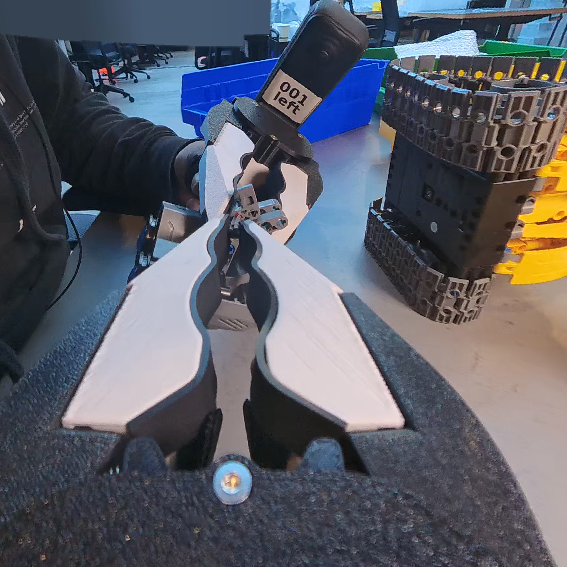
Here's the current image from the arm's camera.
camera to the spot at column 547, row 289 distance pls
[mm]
295
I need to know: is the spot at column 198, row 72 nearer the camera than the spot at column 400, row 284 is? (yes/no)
no
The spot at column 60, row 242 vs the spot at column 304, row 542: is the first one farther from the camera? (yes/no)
yes
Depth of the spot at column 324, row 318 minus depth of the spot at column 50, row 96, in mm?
-217
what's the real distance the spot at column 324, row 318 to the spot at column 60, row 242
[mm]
295
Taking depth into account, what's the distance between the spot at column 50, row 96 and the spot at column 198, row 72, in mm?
324
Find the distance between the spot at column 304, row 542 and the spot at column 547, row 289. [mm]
312
